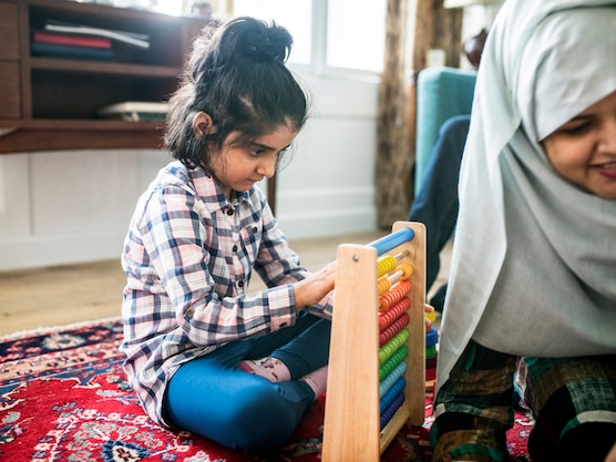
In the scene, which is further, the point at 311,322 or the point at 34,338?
the point at 34,338

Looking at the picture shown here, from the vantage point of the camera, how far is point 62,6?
1.82m

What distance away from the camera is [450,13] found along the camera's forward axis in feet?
10.1

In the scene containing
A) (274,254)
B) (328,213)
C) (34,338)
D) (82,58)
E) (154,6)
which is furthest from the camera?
(328,213)

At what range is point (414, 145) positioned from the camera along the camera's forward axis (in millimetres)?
2638

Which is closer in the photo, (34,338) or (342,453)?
(342,453)

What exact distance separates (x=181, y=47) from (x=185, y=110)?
43.8 inches

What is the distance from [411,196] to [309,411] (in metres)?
1.78

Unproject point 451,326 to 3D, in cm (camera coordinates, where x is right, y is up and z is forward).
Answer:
(21, -14, 94)

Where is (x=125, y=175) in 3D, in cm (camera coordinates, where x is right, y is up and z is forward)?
(-69, 21, 241)

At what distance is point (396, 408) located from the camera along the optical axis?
1011mm

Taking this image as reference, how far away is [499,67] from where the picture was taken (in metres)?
0.87

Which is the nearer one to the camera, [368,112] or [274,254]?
[274,254]

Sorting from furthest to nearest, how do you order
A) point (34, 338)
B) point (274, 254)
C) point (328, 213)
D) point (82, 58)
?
point (328, 213), point (82, 58), point (34, 338), point (274, 254)

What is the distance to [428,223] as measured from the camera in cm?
164

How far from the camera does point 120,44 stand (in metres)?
2.17

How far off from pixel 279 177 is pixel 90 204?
89cm

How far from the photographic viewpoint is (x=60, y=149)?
190cm

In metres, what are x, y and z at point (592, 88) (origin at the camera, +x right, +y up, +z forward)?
(0.33, 0.17, 0.75)

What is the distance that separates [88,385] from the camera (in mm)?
1219

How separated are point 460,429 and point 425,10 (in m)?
2.48

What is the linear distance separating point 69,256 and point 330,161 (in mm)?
1321

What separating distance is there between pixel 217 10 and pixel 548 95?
203cm
